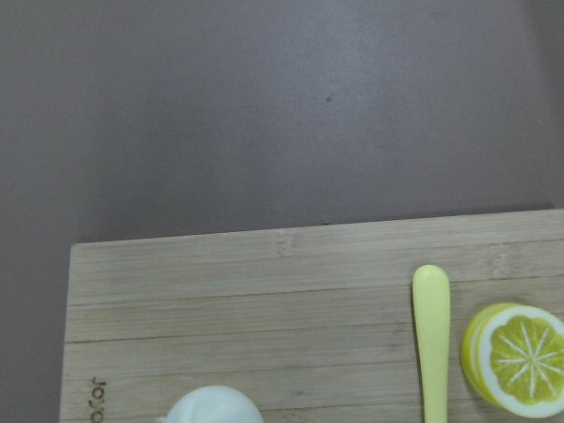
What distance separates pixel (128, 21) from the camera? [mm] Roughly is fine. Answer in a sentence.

The camera sees pixel (128, 21) at a depth of 351 mm.

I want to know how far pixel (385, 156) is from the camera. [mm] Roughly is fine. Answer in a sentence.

Looking through the camera, pixel (385, 156) is about 310 mm away.

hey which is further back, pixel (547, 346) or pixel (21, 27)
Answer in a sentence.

Checking pixel (547, 346) against pixel (21, 27), the farther from the camera turns out to be pixel (21, 27).

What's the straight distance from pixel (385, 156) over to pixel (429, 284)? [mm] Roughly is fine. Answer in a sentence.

As the crow flies, pixel (385, 156) to pixel (429, 284) is 97 mm.

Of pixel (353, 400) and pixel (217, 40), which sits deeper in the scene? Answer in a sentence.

Between pixel (353, 400) and pixel (217, 40), the more distant from the lens is pixel (217, 40).

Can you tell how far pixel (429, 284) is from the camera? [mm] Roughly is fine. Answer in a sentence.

The camera is separated from pixel (429, 284) by 263 mm.

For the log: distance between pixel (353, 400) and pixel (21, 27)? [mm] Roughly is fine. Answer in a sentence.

The distance separating pixel (353, 400) and pixel (21, 27) is roughly 381 mm.

